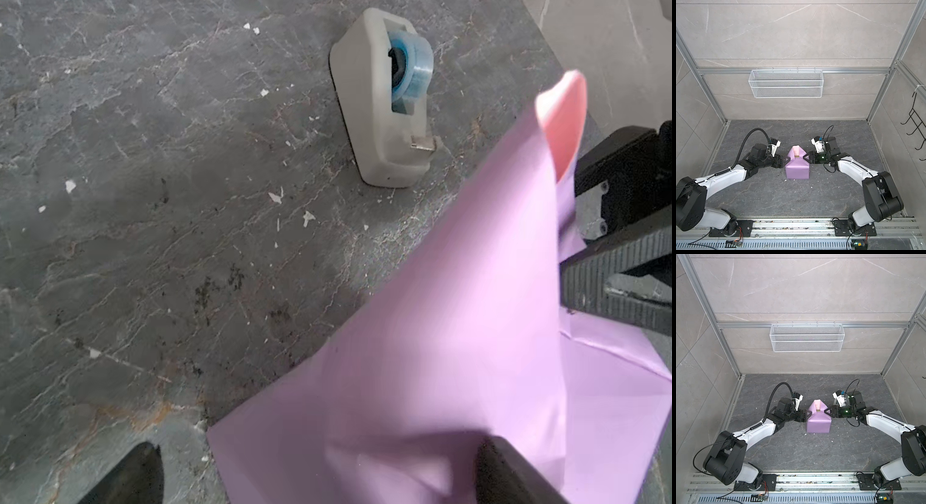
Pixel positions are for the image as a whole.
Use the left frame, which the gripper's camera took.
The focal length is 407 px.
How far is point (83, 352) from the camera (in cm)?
18.1
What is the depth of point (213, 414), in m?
0.198
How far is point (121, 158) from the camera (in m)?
0.219
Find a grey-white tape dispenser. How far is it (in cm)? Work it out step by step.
Location: (383, 97)
Edge pixels: (338, 99), (427, 96)
Apparent size = sqrt((427 - 338)^2 + (99 - 96)^2) = 89 px
Physical size ≈ 6.6 cm
Distance = focal length * physical size / apparent size = 407 * 6.6 / 89 = 30.2 cm
